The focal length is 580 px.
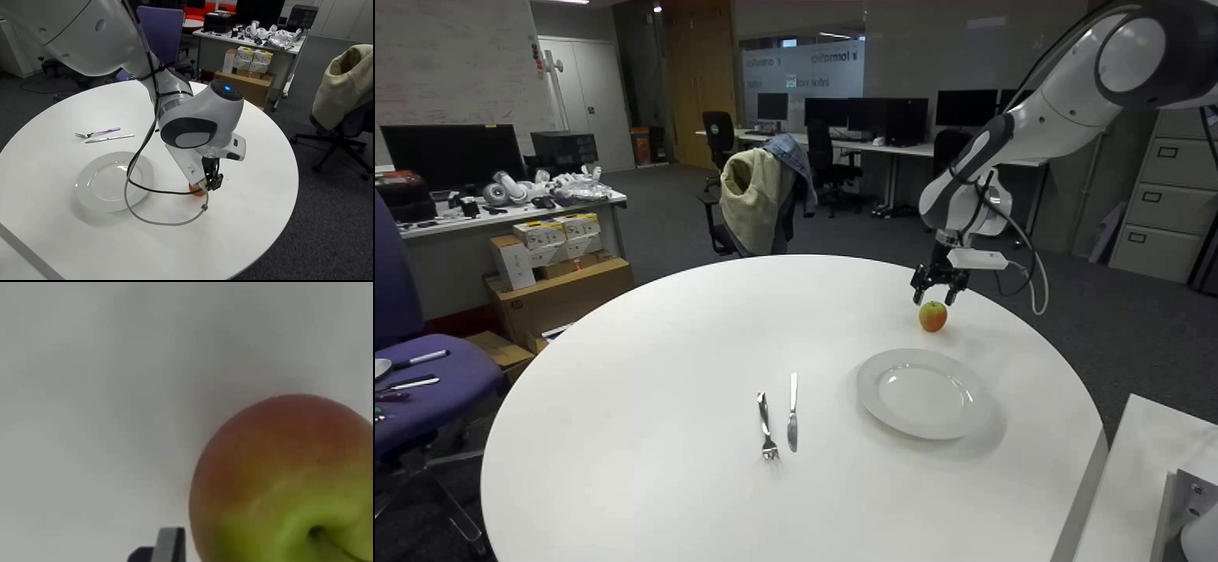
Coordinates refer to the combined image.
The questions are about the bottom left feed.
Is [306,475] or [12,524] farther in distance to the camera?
[12,524]

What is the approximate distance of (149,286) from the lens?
0.187 meters

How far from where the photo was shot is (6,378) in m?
0.190

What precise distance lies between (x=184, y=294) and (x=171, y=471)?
0.060m

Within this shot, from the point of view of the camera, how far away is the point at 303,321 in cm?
19.5

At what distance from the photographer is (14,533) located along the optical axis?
0.204 meters

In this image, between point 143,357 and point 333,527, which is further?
point 143,357

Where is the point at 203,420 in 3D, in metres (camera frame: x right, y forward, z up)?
(0.006, 0.201, 0.000)

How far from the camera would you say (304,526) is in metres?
0.147

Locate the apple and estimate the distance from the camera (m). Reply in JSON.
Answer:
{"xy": [297, 503], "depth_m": 0.144}

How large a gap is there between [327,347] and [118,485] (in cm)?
8.7

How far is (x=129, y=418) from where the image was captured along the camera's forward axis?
198 millimetres

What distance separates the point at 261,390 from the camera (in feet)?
0.656

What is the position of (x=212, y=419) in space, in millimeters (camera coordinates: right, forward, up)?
(10, 201, 1)

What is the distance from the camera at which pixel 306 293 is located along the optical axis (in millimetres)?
193

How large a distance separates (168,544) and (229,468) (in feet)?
0.085

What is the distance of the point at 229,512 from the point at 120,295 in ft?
0.262
